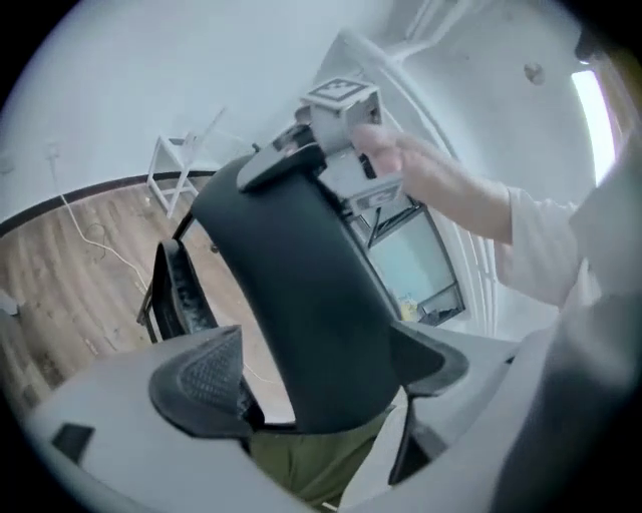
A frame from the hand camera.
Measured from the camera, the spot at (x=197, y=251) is 939 millimetres away.
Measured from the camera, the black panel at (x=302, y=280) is 148 millimetres away.
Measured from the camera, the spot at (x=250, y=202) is 164 millimetres away.
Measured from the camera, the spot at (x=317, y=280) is 145 millimetres away.
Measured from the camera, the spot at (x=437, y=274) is 2498 millimetres away.
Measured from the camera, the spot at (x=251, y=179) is 154 millimetres away.
